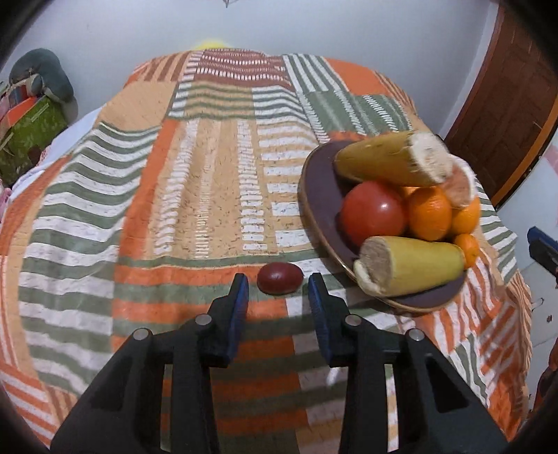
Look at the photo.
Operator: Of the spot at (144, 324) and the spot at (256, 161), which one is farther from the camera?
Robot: The spot at (256, 161), by depth.
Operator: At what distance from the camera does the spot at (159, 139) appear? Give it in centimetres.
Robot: About 19.2 centimetres.
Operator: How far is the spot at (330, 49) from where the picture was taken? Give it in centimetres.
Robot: It's 90.8 centimetres away.
